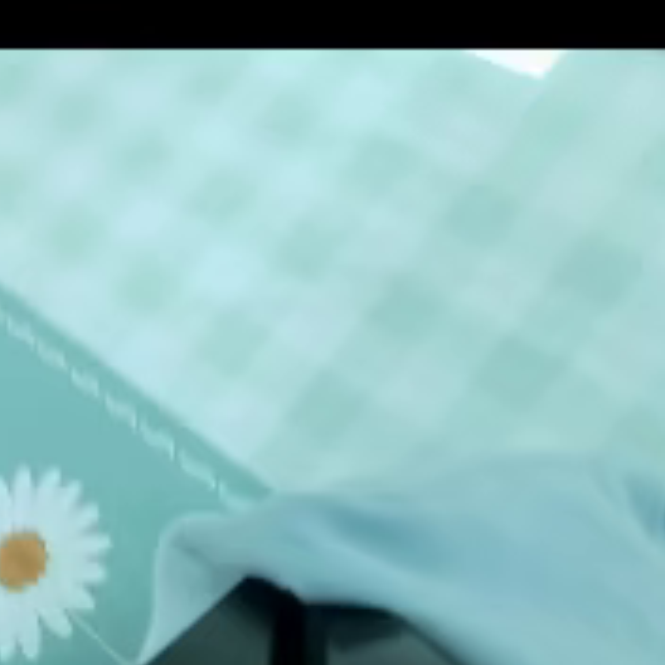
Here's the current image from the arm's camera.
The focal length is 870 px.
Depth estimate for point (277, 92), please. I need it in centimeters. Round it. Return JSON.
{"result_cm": 53}
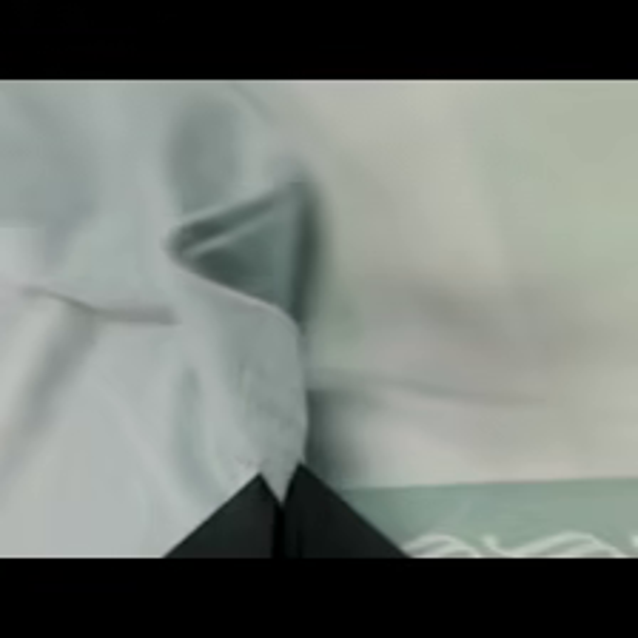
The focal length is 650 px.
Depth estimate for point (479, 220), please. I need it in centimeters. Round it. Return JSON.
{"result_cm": 15}
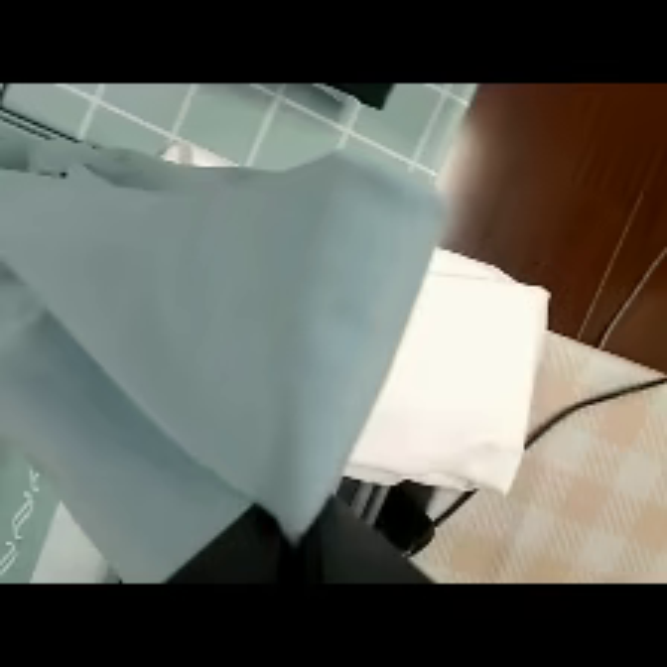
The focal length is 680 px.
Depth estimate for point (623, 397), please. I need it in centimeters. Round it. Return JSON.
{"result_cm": 41}
